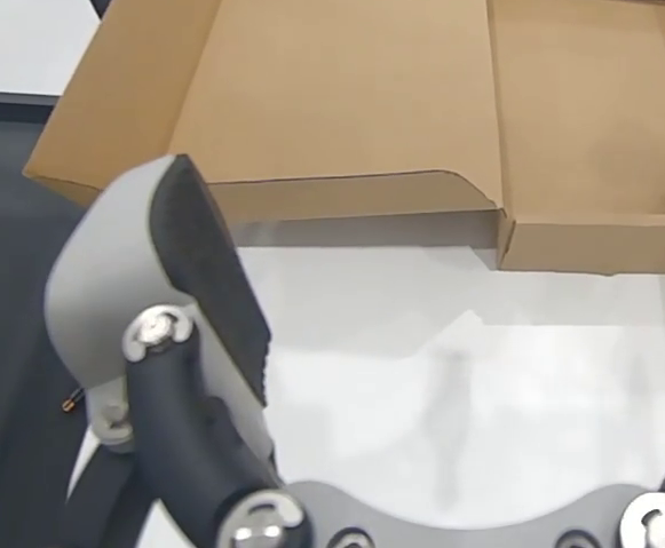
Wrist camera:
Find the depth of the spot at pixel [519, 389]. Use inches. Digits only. 12.3
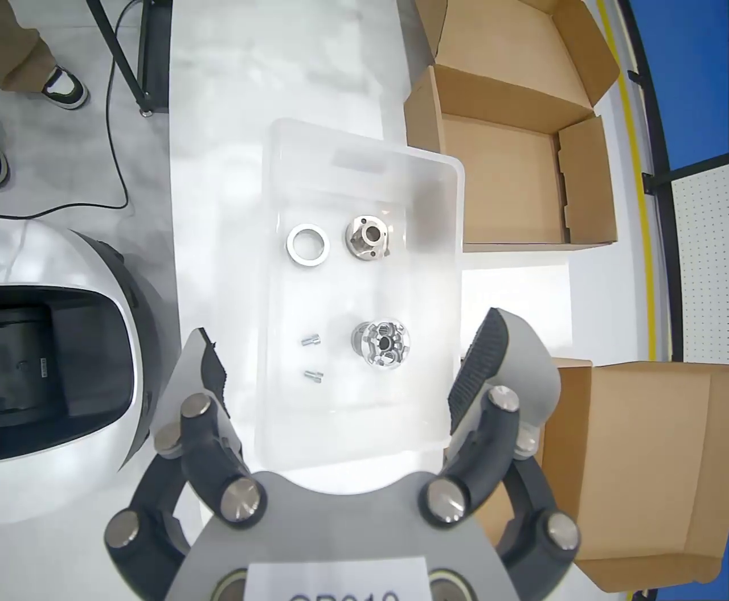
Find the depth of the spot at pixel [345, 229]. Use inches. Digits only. 13.2
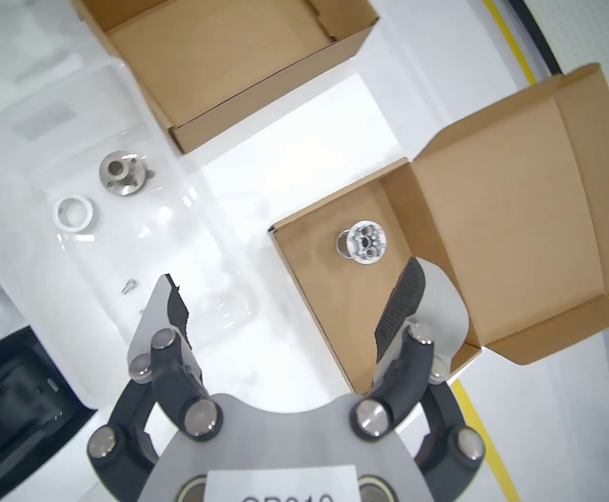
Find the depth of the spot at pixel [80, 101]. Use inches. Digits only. 8.7
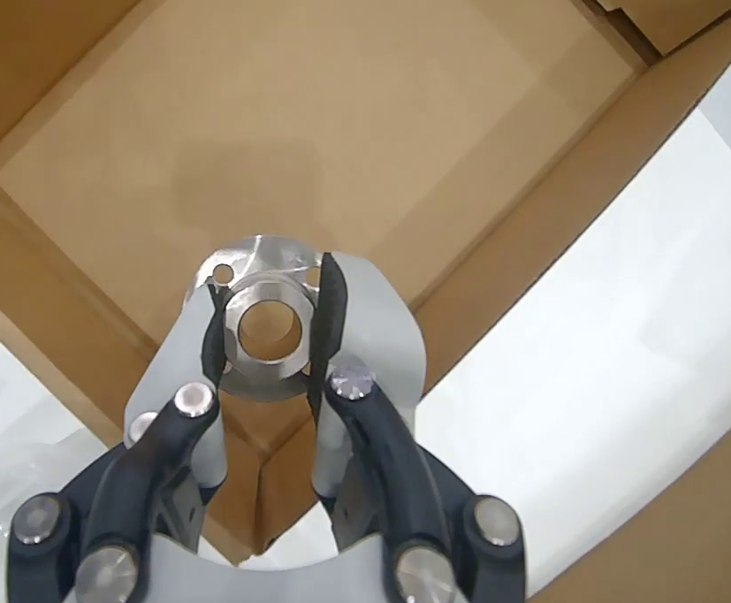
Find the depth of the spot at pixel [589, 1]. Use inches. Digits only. 8.5
